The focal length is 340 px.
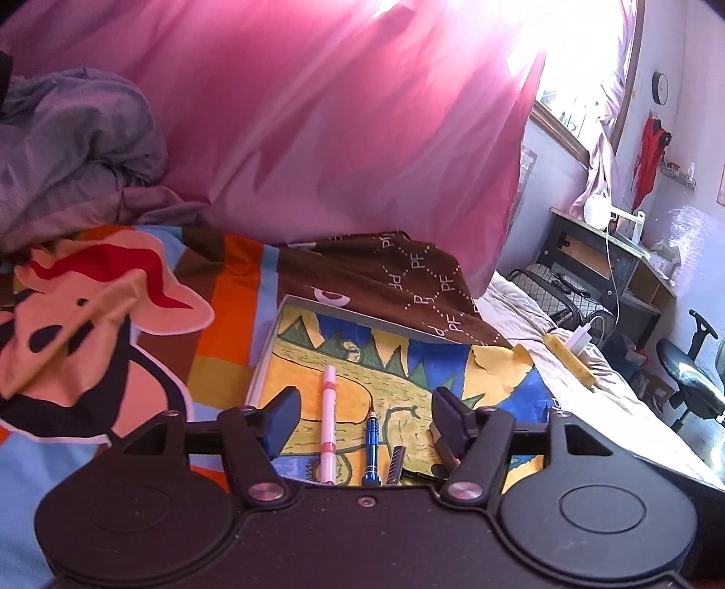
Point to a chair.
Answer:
(689, 381)

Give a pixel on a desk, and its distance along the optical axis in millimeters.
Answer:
[603, 267], 917 millimeters

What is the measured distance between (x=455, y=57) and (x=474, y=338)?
23.71 inches

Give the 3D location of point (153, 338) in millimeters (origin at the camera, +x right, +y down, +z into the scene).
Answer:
(-228, 27, 311)

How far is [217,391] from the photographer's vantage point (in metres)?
0.295

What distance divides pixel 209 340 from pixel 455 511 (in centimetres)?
35.1

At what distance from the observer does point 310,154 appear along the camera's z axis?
24.28 inches

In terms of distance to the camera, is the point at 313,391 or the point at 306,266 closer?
the point at 313,391

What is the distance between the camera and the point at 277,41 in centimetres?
45.8

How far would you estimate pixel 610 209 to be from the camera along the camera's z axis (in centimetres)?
92.8

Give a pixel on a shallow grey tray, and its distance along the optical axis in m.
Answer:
[268,351], 0.341 m

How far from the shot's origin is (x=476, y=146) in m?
0.665

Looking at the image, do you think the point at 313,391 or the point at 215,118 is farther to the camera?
the point at 215,118

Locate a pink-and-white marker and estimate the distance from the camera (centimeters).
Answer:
(329, 431), 28.6 centimeters

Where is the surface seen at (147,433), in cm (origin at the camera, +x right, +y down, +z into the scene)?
(-6.3, 3.5, 7.9)

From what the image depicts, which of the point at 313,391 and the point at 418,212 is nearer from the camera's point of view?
the point at 313,391

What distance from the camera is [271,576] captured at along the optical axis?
3.8 cm

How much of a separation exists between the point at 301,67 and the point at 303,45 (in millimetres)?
49

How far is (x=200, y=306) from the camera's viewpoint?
38.9 centimetres

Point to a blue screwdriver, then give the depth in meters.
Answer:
(373, 446), 0.292 meters

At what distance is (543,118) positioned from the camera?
0.859m

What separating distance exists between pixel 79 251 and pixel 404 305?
20.09 inches
